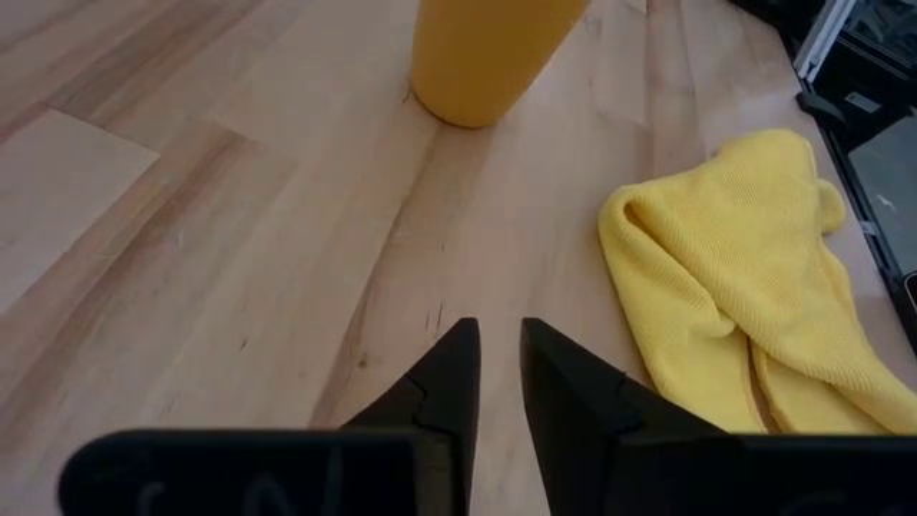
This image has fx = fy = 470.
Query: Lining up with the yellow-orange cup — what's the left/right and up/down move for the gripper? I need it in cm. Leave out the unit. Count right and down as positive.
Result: +0.0, -7.8
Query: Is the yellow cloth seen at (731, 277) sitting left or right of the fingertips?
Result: right
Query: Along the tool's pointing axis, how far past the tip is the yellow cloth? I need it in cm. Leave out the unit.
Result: 11.1
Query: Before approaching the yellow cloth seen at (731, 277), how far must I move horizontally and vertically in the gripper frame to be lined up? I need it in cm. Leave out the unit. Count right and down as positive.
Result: +12.0, +2.8
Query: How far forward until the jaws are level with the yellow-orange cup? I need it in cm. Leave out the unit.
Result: 13.4
